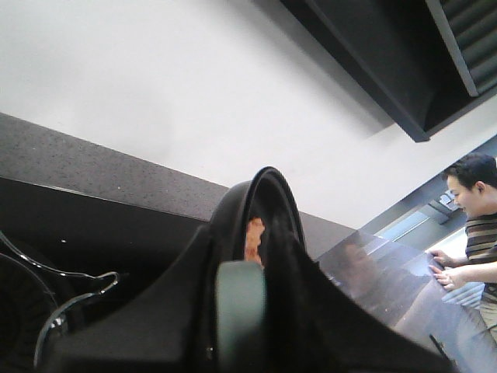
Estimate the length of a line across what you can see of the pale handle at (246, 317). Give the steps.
Physical size ≈ 1.1 cm
Edges: (216, 317), (264, 317)
Size in pixels = 264 − 216 = 48 px
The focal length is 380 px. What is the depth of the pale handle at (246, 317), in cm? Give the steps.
Depth = focal length × physical size ÷ size in pixels = 380 × 1.1 ÷ 48 = 8.7 cm
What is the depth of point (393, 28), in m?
0.514
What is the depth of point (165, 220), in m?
0.542
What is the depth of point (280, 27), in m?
0.490
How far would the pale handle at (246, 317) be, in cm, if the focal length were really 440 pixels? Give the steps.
Depth = focal length × physical size ÷ size in pixels = 440 × 1.1 ÷ 48 = 10.1 cm
